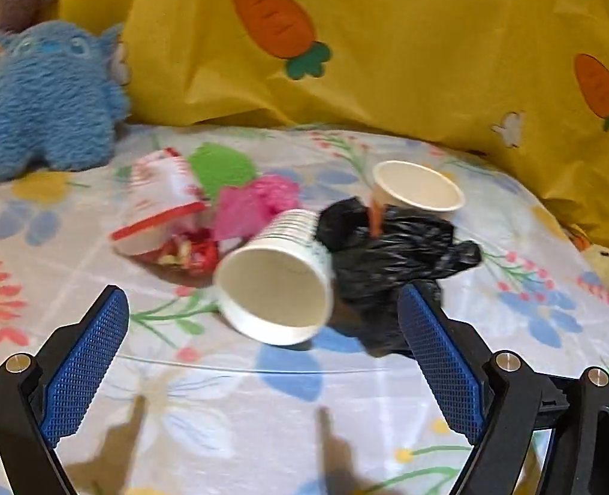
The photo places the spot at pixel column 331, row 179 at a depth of 40.3 cm.
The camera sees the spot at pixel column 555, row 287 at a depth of 31.5 cm.
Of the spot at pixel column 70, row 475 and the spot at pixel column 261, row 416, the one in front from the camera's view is the spot at pixel column 70, row 475.
